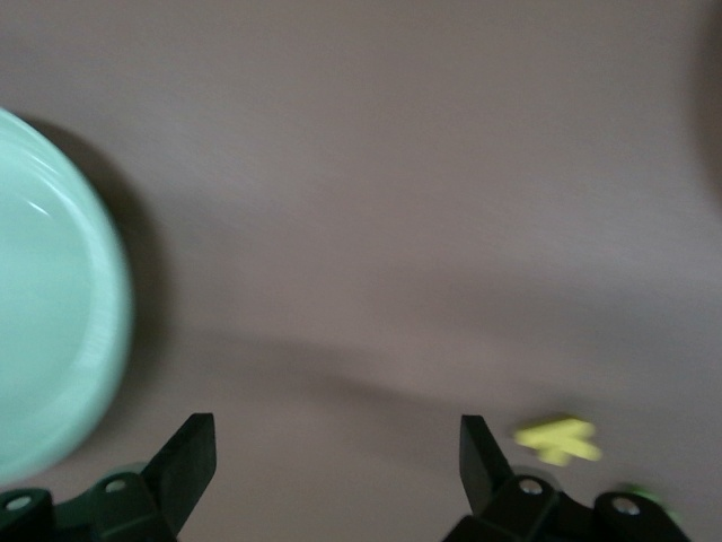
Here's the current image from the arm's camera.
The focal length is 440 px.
depth from camera for the surface at (484, 500) Answer: around 11.8 cm
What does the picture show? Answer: A robot gripper's two black fingers are over a greyish surface with a pale green round dish and a small yellow piece on it.
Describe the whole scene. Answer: A smooth, greyish surface fills most of the view, with soft shadows across it. A pale green round dish is cut off by the left edge, and a small yellow piece lies at the lower right, near a bit of something green. Two black gripper fingers with visible screws reach in from the bottom edge.
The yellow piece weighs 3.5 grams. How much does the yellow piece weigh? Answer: The yellow piece weighs 3.5 grams.
I want to know how far the yellow letter at (557, 439) is from the camera. Answer: around 22.3 cm
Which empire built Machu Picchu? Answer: Machu Picchu was built by the Inca Empire.
please estimate depth for the surface at (130, 28) Answer: around 22.3 cm
Give me the depth of the surface at (580, 84). Answer: around 21.4 cm
